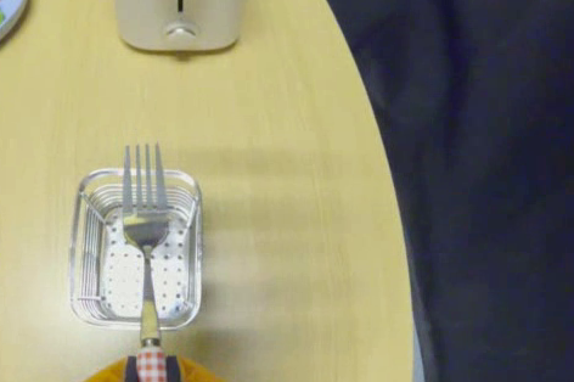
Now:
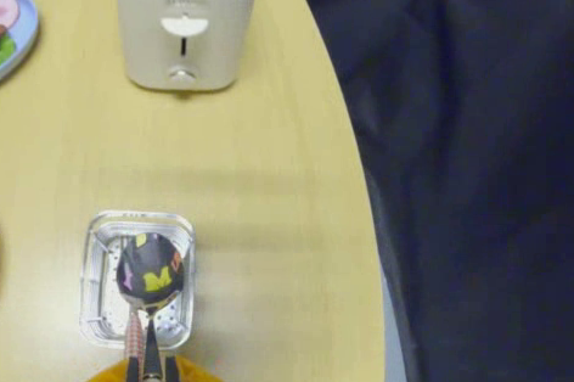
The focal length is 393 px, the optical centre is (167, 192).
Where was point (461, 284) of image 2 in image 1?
[476, 261]
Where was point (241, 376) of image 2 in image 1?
[253, 363]
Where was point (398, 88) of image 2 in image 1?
[403, 60]
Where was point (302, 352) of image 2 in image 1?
[322, 331]
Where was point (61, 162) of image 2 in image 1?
[52, 130]
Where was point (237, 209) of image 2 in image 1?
[245, 175]
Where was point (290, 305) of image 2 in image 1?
[307, 279]
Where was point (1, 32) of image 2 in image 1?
out of view
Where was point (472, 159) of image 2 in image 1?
[483, 131]
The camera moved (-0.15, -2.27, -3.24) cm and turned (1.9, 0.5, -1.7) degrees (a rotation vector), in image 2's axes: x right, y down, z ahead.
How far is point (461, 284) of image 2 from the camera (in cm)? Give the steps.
Match in image 1: (476, 261)
Lens distortion: too large to triangulate
Estimated depth ~ 64.0 cm
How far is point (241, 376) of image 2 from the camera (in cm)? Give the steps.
Match in image 1: (253, 363)
Lens distortion: too large to triangulate
Estimated depth ~ 30.7 cm
